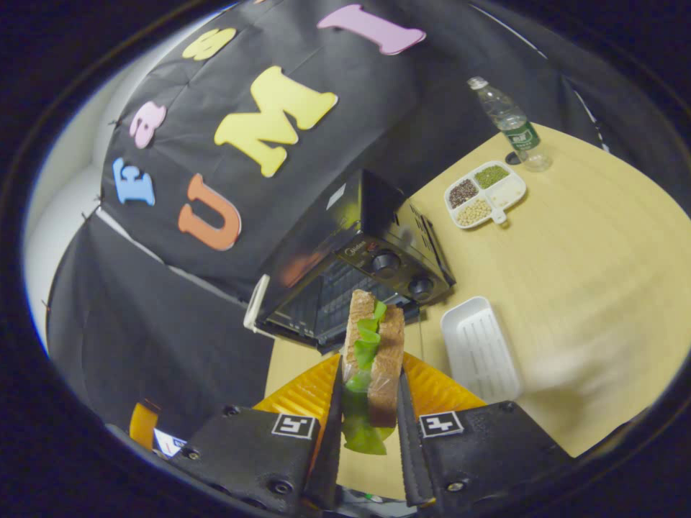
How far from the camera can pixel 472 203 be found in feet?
1.258

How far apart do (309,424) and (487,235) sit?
1.325 feet

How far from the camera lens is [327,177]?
2.091ft

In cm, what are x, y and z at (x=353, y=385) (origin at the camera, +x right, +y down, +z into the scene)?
(0.3, 7.4, 10.2)

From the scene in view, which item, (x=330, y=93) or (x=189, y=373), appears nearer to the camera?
(x=330, y=93)

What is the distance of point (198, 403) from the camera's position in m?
0.742

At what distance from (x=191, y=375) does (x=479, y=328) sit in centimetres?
125.4

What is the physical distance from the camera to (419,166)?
57.7 centimetres

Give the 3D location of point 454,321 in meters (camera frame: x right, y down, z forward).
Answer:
(0.152, 0.101, 0.287)

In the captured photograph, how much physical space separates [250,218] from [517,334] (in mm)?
825

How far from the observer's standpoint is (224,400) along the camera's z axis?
0.876m

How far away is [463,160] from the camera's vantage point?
0.514 metres

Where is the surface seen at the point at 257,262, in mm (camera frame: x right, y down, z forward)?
(-369, 14, 917)

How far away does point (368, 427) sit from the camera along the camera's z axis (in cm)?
8.9

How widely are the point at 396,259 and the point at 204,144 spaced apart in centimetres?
74.3

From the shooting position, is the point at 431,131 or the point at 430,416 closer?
the point at 430,416

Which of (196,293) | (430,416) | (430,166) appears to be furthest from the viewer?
(196,293)

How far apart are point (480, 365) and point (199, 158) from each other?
3.065 feet

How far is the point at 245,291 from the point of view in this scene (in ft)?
3.507

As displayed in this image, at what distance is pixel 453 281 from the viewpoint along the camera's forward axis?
1.069ft

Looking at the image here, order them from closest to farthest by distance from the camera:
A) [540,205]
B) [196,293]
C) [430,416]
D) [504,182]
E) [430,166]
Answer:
[430,416]
[540,205]
[504,182]
[430,166]
[196,293]

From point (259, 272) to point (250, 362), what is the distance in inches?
17.65

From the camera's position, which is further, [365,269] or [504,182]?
[504,182]
